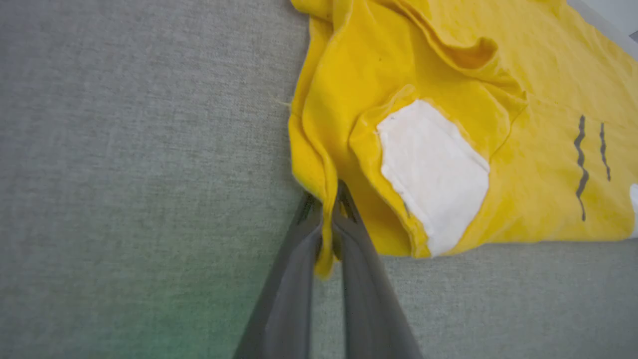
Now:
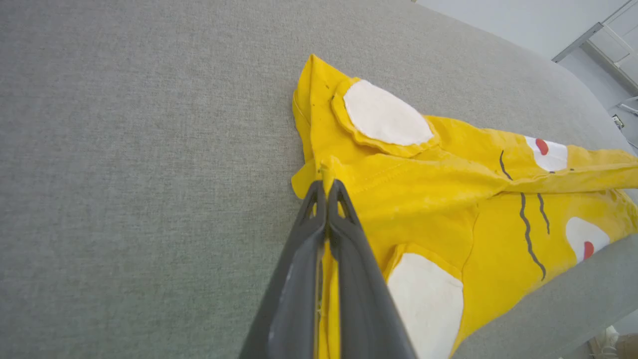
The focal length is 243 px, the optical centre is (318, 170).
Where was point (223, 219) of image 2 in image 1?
[117, 184]
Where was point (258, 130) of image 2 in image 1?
[204, 50]
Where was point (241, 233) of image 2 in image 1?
[144, 210]
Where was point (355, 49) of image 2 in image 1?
out of view
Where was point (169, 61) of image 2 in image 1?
out of view
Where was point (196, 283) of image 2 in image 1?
[60, 279]
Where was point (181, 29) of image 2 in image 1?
out of view
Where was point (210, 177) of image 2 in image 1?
[108, 114]
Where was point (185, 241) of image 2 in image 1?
[51, 212]
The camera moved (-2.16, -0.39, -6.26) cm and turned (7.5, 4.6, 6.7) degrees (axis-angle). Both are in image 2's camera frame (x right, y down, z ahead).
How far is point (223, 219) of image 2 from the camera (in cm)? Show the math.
Same point in image 1: (117, 184)
Lens distortion: small
Corrected for the turn = (117, 184) rotated by (-7.5, -4.6, -6.7) degrees = (82, 246)
Shift in x = 82 − 223 = -141 px
Pixels from centre = 82 − 318 = -236 px
Depth = (focal length × move right − pixels from centre × move ahead) / shift = (243 × (-2.16) − (-236) × (-6.26)) / (-141) = (-524.88 − 1477.36) / (-141) = -2002.24 / (-141) = 14.2 cm
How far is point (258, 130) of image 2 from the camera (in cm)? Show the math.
Same point in image 1: (204, 50)
Lens distortion: small
Corrected for the turn = (204, 50) rotated by (-7.5, -4.6, -6.7) degrees = (174, 98)
Shift in x = 174 − 258 = -84 px
Pixels from centre = 174 − 318 = -144 px
Depth = (focal length × move right − pixels from centre × move ahead) / shift = (243 × (-2.16) − (-144) × (-6.26)) / (-84) = (-524.88 − 901.44) / (-84) = -1426.32 / (-84) = 17.0 cm
